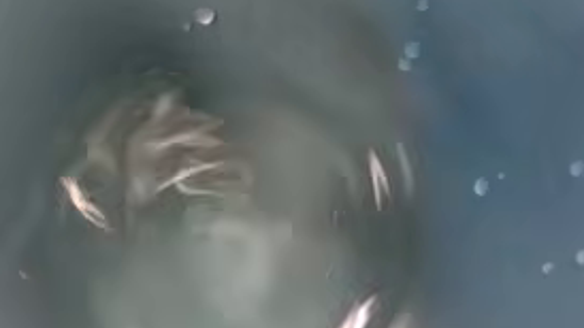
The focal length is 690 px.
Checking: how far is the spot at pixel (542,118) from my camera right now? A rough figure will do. ~10 cm
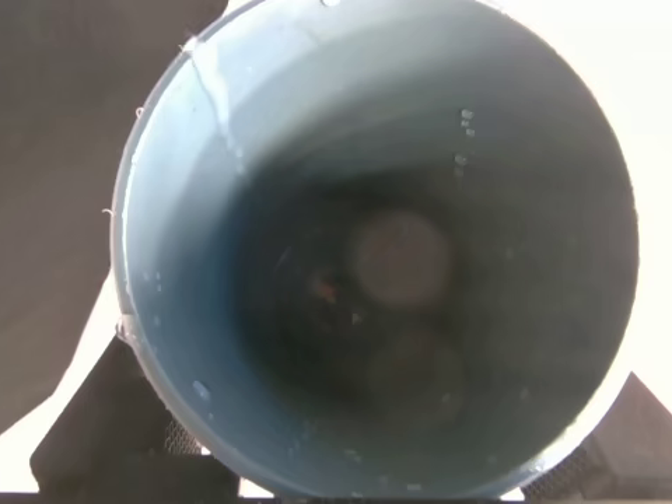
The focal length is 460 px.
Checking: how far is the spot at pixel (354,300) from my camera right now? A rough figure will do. ~16 cm
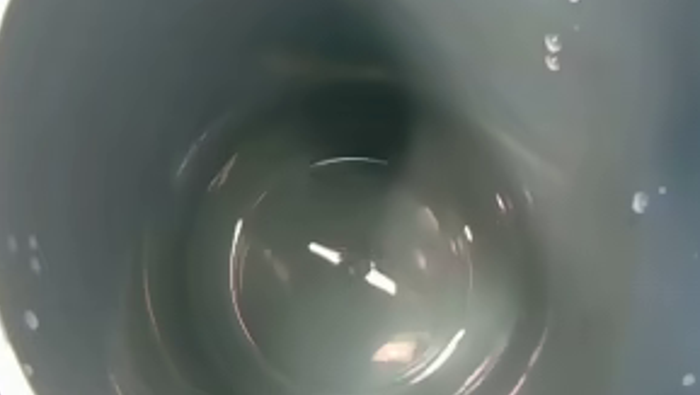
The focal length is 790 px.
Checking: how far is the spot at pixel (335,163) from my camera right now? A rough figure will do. ~15 cm
